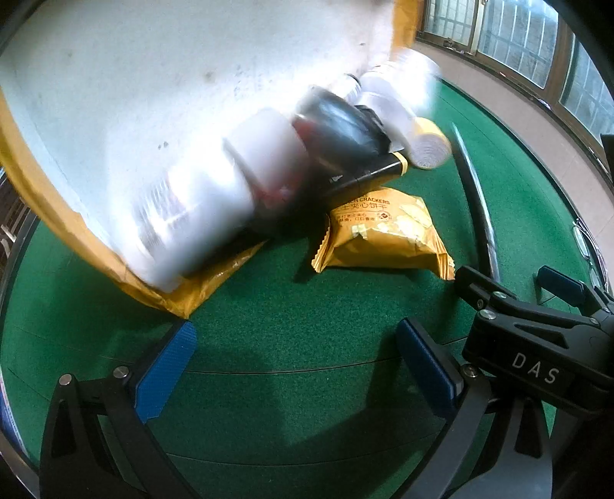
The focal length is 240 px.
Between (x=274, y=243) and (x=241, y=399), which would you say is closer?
(x=241, y=399)

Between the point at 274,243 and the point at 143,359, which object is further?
the point at 274,243

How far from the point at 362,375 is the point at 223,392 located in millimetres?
76

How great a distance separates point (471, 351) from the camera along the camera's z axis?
0.260 feet

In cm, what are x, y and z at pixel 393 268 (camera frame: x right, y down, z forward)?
(6.3, 1.0, 14.3)

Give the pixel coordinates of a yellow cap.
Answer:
[429,141]

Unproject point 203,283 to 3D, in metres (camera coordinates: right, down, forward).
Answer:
(-0.051, 0.017, 0.126)

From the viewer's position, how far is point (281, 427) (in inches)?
3.91

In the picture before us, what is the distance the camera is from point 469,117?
12.20 inches

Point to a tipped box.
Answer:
(114, 77)

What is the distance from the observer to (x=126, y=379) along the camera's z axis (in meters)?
0.06

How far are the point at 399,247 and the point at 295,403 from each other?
0.10 meters

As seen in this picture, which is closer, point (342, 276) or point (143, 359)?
point (143, 359)

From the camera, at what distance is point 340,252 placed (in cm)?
12.2

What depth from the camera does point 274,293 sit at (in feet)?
0.46

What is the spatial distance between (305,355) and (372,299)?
0.05m

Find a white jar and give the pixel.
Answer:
(200, 200)

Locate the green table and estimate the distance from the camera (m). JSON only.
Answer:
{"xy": [307, 326], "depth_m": 0.129}

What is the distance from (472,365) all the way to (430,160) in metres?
0.17

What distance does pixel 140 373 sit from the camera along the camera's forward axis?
0.07m

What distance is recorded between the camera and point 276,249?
0.15 metres
